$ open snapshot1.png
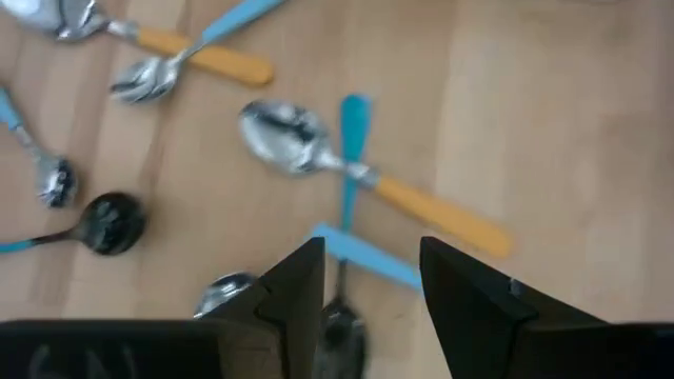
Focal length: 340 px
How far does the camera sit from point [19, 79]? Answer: 10 inches
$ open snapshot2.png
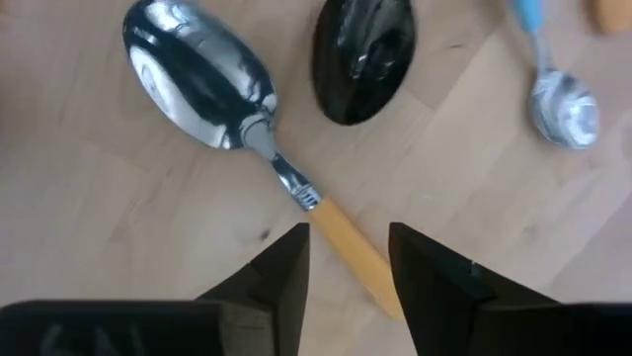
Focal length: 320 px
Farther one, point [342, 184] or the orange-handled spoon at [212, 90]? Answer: Point [342, 184]
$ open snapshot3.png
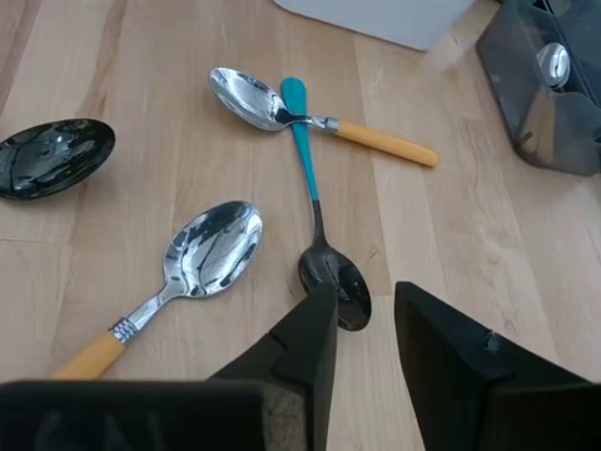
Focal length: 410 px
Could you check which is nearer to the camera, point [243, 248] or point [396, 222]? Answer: Point [243, 248]
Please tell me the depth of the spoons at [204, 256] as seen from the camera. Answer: 9 inches
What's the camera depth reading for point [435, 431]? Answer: 3 inches
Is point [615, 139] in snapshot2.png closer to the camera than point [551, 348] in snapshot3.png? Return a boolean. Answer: True
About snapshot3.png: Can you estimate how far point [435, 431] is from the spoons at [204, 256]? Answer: 6 inches
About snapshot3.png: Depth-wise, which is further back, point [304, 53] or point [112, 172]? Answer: Point [304, 53]
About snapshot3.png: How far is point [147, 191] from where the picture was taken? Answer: 9 inches
